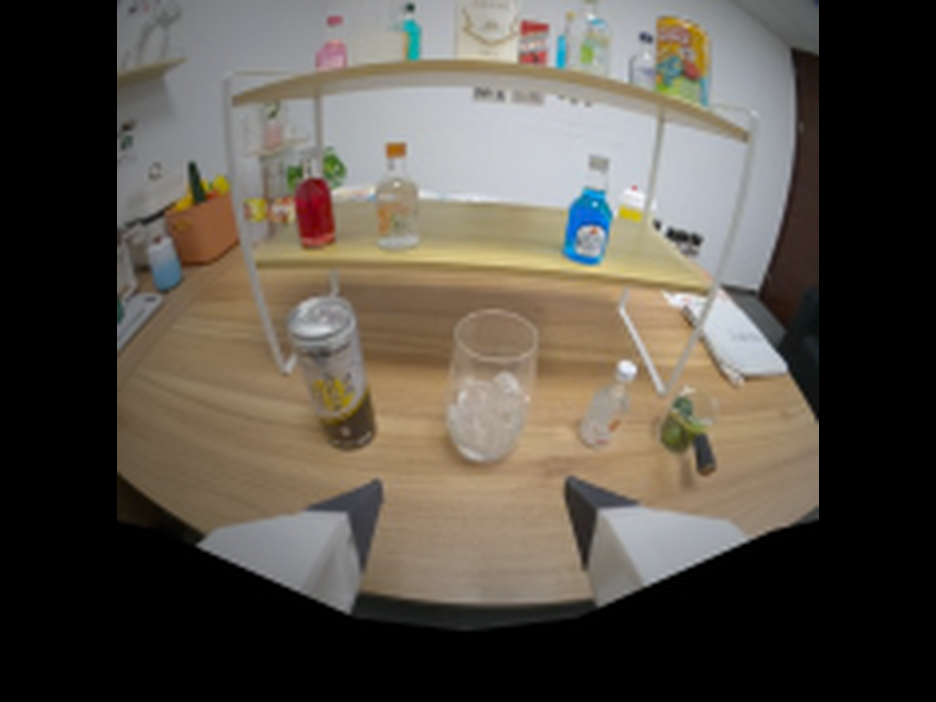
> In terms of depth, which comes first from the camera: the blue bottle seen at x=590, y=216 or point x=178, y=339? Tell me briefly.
The nearer one is the blue bottle seen at x=590, y=216.
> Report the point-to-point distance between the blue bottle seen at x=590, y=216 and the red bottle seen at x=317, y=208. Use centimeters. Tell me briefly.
The distance is about 24.8 cm.
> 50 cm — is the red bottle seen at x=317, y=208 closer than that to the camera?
yep
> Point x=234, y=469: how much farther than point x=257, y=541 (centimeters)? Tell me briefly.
20.6 cm more distance.
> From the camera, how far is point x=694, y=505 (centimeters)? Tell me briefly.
Somewhere near 26.9 cm.
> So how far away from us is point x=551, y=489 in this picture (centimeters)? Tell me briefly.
Looks like 29.9 cm.
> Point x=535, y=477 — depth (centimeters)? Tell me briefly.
Its depth is about 30.8 cm.
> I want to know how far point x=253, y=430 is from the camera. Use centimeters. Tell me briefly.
32.1 cm.
